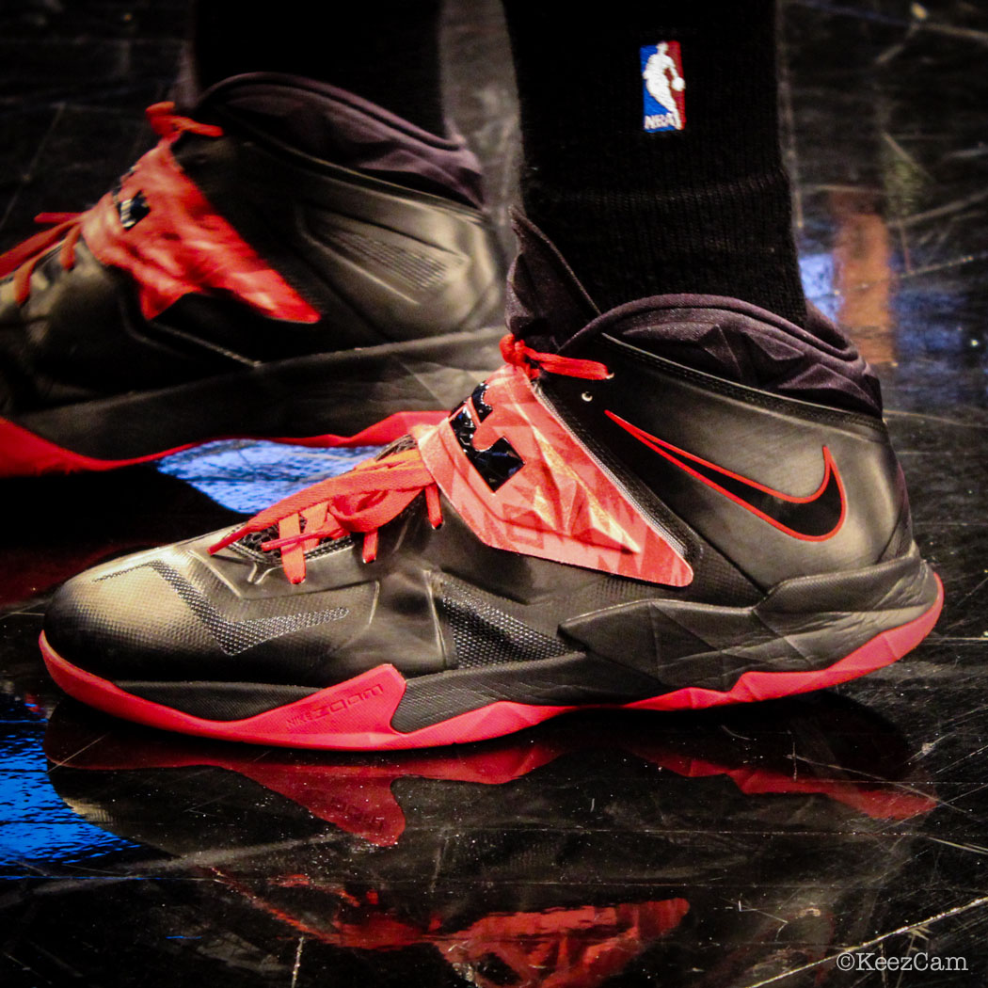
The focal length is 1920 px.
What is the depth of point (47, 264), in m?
0.88
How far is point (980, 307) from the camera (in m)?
1.05
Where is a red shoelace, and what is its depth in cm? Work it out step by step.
Location: (378, 485)
Edges: (210, 549), (597, 362)
Size in pixels = sqrt((597 - 210)^2 + (549 - 362)^2) = 430 px
Physical size ≈ 15.9 cm
Depth = focal length * physical size / size in pixels = 1920 * 15.9 / 430 = 71.0 cm
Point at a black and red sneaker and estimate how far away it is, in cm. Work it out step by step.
Location: (539, 547)
Edges: (55, 671), (892, 456)
Size in pixels = sqrt((892 - 55)^2 + (671 - 456)^2) = 864 px
Physical size ≈ 31.4 cm
Depth = focal length * physical size / size in pixels = 1920 * 31.4 / 864 = 69.8 cm
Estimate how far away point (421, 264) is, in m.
0.87
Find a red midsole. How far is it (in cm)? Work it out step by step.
Location: (387, 689)
Edges: (75, 695), (926, 633)
Size in pixels = sqrt((926 - 75)^2 + (695 - 633)^2) = 853 px
Physical size ≈ 31.2 cm
Depth = focal length * physical size / size in pixels = 1920 * 31.2 / 853 = 70.2 cm
